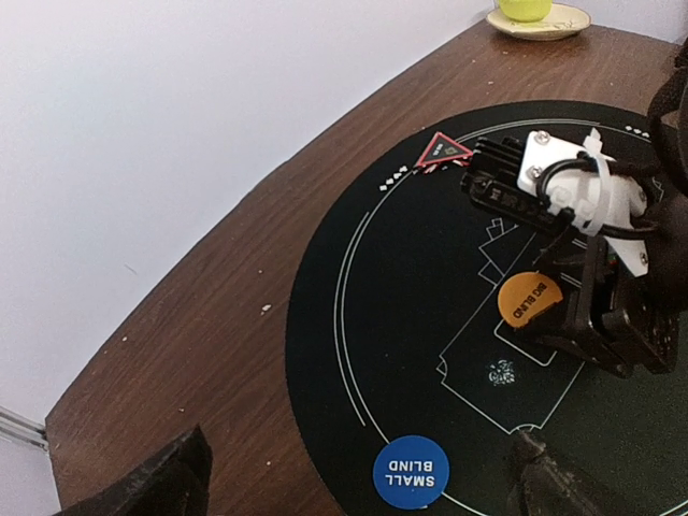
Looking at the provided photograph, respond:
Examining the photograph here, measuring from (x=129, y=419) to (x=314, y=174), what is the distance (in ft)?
1.154

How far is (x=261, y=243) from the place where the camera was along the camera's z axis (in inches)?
15.21

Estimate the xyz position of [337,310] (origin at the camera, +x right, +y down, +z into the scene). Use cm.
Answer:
(-1.4, 3.4, 29.8)

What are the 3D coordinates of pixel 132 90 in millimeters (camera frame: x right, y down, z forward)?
(-241, -194, 311)

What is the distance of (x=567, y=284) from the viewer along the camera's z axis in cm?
23.6

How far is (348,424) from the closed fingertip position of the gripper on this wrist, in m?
0.153

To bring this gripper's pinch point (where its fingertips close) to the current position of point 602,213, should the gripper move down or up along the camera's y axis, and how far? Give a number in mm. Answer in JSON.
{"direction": "up", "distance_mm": 75}

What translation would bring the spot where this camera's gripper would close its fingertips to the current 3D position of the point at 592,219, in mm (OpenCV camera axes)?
(93, -72, 28)

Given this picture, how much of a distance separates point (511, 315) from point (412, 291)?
8.0 centimetres

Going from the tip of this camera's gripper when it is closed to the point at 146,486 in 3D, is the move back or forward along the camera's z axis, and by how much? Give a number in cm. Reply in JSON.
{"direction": "back", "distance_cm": 3.2}

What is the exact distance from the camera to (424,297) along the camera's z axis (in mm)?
276

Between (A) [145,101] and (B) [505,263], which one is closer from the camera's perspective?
(B) [505,263]

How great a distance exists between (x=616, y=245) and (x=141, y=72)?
0.439m

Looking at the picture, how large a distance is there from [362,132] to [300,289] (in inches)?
9.52

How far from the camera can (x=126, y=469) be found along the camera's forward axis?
26.9cm

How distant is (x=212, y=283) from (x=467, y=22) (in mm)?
664

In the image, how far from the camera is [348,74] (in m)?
0.482

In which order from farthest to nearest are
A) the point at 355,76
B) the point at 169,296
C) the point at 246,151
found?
1. the point at 355,76
2. the point at 246,151
3. the point at 169,296

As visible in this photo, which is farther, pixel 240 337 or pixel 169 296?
pixel 169 296

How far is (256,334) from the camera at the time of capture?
12.35 inches

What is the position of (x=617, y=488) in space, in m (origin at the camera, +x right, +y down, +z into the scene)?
(0.156, 0.130, 0.148)

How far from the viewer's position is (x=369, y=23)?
1.507 ft

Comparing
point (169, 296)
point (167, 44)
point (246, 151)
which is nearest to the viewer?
point (167, 44)

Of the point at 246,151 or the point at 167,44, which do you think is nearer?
the point at 167,44

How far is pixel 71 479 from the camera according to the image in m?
0.279

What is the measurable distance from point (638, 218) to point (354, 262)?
0.230 metres

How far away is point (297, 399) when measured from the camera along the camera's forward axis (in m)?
0.260
